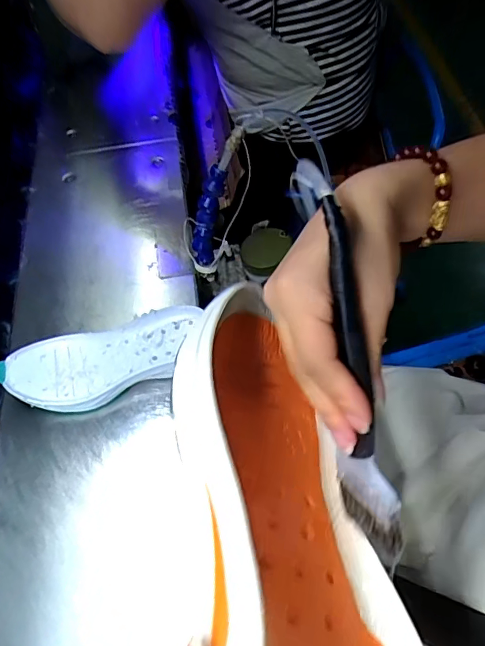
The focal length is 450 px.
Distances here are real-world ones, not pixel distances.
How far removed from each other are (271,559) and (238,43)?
2.160 ft

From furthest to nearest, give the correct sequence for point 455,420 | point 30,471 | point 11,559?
point 30,471
point 11,559
point 455,420

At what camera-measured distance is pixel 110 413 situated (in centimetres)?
47.5

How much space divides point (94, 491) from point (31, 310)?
237 millimetres

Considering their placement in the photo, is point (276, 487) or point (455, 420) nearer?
point (276, 487)

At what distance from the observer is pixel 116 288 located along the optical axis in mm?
545

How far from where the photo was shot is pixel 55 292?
1.791ft

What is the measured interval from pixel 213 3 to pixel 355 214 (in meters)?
0.50

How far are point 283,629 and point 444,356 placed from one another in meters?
0.47

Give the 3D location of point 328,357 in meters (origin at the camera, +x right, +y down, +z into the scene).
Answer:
(0.038, 0.015, 0.197)

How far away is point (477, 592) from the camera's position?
27.4 centimetres

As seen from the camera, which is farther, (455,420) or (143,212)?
(143,212)

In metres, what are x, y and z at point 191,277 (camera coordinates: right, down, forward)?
(-0.062, -0.056, 0.550)

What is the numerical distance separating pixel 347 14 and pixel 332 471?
666 mm

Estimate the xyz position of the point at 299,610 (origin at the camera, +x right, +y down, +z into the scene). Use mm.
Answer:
(24, 119, 185)

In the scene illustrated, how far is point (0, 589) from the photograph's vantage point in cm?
39.1

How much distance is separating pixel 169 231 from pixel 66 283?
142 mm

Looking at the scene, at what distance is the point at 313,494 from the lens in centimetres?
24.5

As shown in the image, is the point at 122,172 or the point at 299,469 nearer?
the point at 299,469

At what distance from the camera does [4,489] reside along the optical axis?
43.8 centimetres

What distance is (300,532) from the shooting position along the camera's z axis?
0.717 ft

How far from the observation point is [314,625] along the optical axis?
0.609 ft

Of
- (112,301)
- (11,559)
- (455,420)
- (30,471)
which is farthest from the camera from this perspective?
(112,301)
